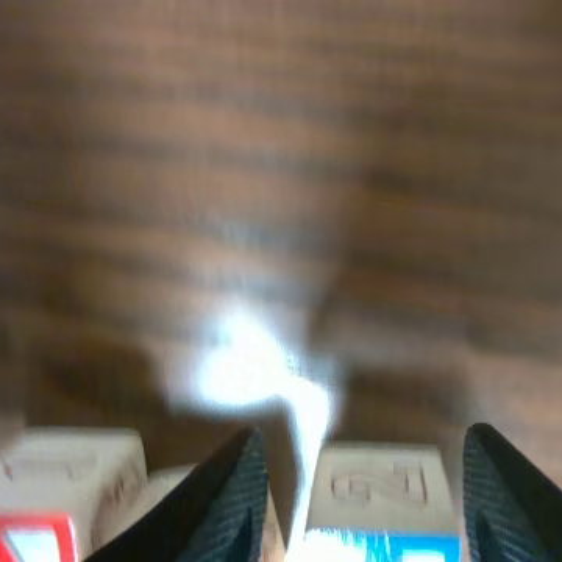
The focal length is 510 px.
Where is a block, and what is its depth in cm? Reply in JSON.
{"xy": [381, 517], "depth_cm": 9.5}
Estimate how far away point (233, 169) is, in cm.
11.1
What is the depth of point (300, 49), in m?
0.106
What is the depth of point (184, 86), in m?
0.108
